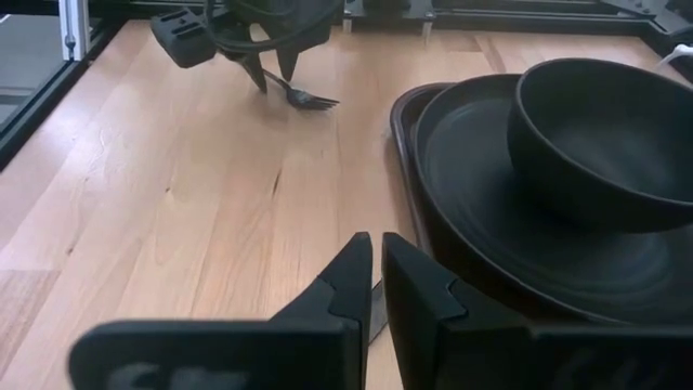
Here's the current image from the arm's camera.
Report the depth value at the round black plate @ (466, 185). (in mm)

The round black plate @ (466, 185) has a depth from the camera of 288 mm.

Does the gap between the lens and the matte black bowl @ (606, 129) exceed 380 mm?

no

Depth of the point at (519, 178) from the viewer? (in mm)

The point at (519, 178) sits 265 mm from the camera.

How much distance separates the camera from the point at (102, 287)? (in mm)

The estimated depth of the point at (102, 287) from the camera is 234 mm.

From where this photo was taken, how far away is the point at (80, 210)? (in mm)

The point at (80, 210) is at a depth of 273 mm.

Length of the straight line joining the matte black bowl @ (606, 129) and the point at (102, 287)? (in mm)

The 3D distance between the matte black bowl @ (606, 129) and the point at (102, 287) comes to 394 mm.

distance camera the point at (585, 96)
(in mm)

The camera depth at the point at (585, 96) is 282 mm.

